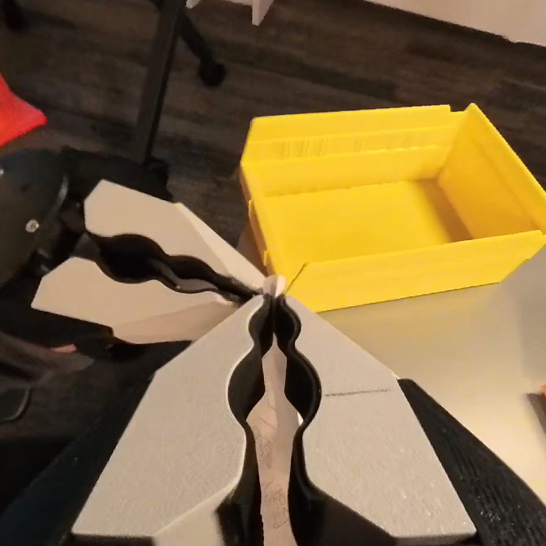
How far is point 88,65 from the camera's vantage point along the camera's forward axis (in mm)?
2003

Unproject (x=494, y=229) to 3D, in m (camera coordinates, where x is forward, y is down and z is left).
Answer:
(0.526, -0.045, -0.267)

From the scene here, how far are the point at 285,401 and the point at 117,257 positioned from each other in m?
0.26

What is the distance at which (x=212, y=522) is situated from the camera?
2.47 inches

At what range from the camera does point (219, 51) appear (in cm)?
219.2

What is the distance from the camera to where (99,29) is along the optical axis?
7.170ft

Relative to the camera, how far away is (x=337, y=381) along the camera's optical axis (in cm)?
9.3

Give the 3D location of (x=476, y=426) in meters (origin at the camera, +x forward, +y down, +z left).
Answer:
(0.396, 0.153, -0.200)

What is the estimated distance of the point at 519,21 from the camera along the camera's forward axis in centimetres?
242.4

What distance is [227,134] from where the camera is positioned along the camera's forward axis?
180.7 centimetres

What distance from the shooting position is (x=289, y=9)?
2.52 m

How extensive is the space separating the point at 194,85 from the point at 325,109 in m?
0.57

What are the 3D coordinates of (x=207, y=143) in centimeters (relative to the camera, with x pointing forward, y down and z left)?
(176.4, -47.9, 25.3)

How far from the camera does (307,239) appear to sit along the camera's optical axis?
536mm
